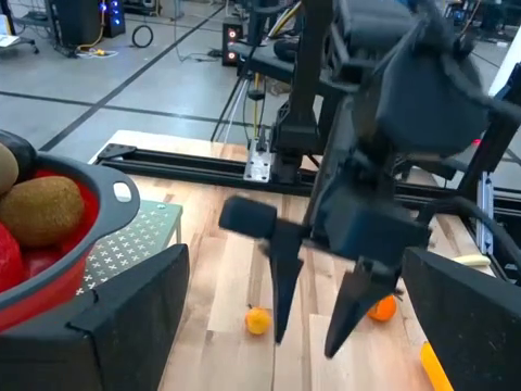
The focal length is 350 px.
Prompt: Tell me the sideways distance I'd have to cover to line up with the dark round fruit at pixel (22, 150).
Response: left by 22.1cm

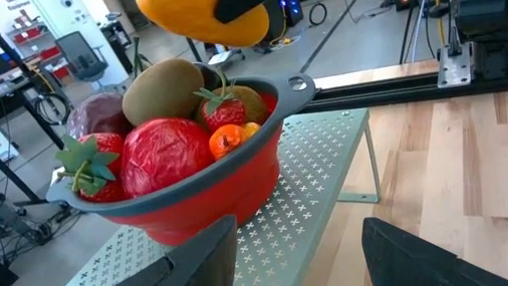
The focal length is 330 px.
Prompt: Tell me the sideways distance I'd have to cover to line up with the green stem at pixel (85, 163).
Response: left by 13.3cm

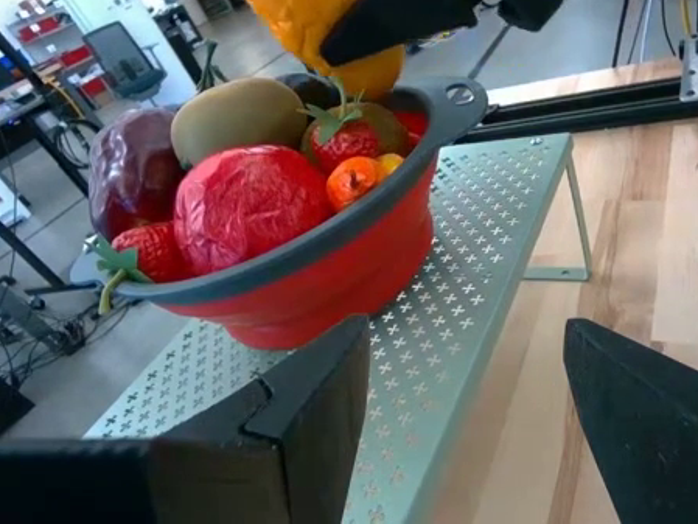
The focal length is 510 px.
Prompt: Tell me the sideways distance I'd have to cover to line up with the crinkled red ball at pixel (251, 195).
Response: left by 8.4cm

